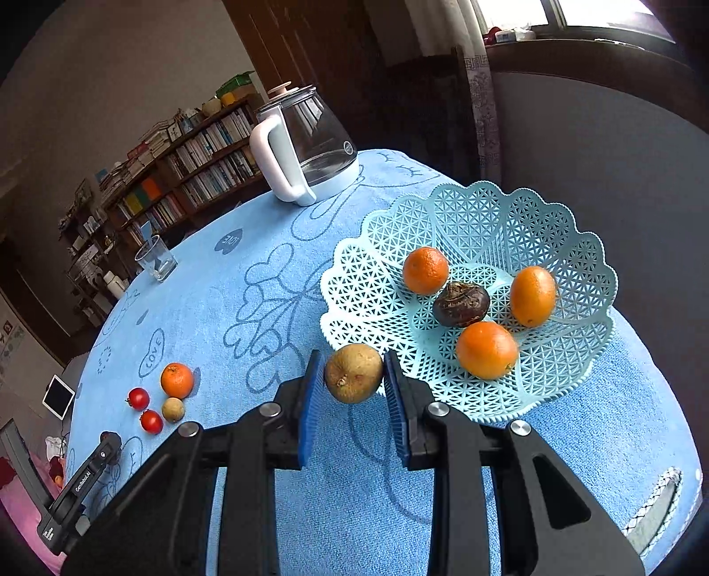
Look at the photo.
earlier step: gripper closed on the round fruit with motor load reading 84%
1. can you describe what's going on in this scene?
a black gripper is holding a round brownish fruit over a table covered with a blue cloth. there's a light blue lacy basket with some fruit in it, plus a few small fruits, a clear pitcher and a small glass on the table. shelves full of books stand in the background.
2. What's the distance between the tan fruit at (354, 373) and the basket at (487, 212) (cm)?
20 cm
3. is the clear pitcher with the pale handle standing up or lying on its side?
it's standing upright on the table.
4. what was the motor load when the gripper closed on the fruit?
it was 84%
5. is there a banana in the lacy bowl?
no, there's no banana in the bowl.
6. In three-dimensional space, how far apart are pixel (136, 220) and pixel (320, 127) (cm)?
226 cm
7. Pixel (461, 160) is how far from the camera (cm)?
99 cm
